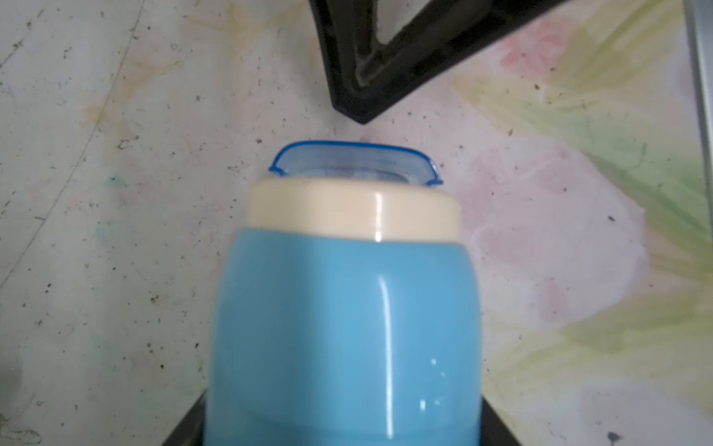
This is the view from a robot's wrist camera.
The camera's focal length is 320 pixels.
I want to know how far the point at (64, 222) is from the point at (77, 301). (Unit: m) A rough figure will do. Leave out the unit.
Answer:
0.03
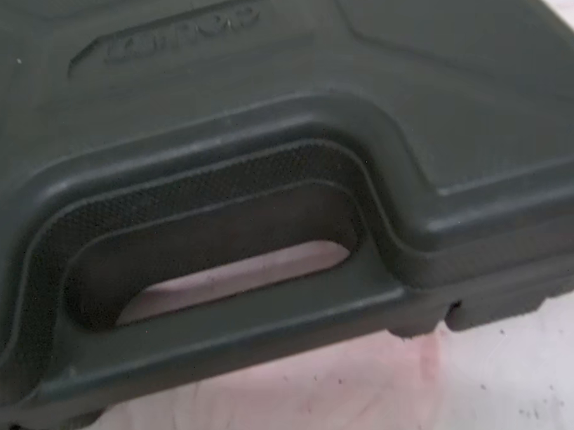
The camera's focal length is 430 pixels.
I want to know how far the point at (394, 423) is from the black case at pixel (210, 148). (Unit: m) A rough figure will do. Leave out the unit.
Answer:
0.09
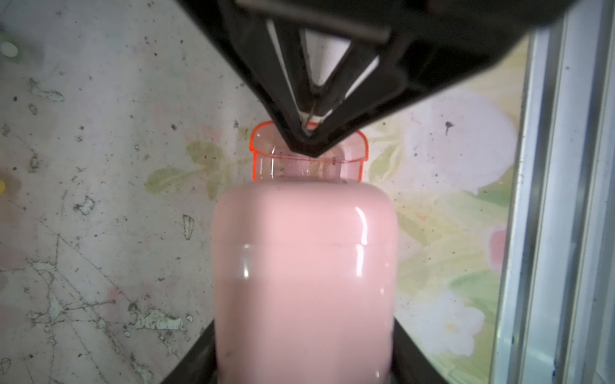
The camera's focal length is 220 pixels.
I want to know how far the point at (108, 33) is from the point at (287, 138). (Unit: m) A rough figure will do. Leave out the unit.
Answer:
0.13
